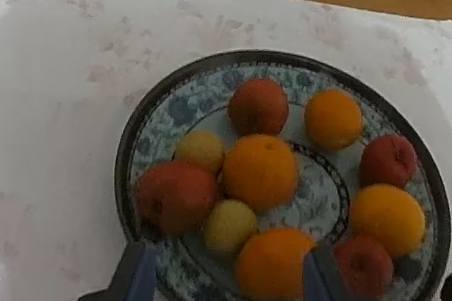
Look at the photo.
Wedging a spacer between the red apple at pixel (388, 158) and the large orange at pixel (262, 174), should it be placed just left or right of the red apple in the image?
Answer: left
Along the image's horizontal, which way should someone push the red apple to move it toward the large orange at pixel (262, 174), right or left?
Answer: left
